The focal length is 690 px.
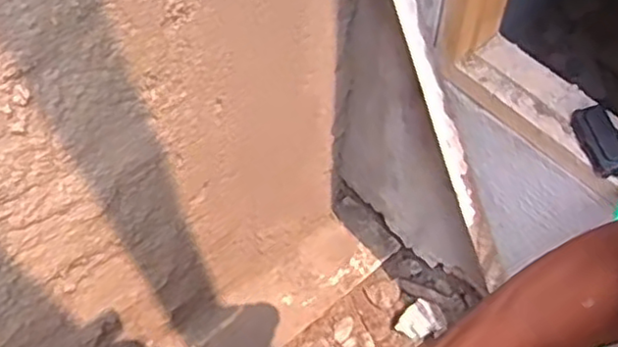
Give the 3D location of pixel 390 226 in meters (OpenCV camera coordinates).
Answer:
(0.198, 0.128, 1.645)

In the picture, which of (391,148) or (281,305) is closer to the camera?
(391,148)

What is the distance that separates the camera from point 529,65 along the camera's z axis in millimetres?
1085

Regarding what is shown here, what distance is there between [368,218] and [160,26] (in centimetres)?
93.8

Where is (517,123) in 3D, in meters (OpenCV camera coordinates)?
(0.325, -0.079, 1.049)

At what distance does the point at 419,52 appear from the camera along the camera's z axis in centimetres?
106.5

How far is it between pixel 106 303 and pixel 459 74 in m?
0.72

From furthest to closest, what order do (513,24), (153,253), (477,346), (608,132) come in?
1. (513,24)
2. (153,253)
3. (608,132)
4. (477,346)

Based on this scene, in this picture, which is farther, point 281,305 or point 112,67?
point 281,305

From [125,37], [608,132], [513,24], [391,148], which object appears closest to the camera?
[125,37]

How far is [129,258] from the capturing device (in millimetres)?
1177

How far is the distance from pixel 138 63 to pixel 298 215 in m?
0.77

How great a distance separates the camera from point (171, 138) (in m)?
1.06

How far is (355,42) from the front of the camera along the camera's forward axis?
48.82 inches

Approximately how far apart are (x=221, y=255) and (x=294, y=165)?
23.8 centimetres

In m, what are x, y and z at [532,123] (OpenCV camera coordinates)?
(0.343, -0.078, 1.034)

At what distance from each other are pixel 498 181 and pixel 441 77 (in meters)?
0.22

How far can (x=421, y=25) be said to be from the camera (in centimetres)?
105.0

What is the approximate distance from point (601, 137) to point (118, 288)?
0.84 metres

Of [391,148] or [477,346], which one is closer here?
[477,346]

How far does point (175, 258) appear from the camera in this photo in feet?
4.28

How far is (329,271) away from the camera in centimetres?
166.3

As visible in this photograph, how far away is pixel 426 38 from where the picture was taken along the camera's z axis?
1062mm
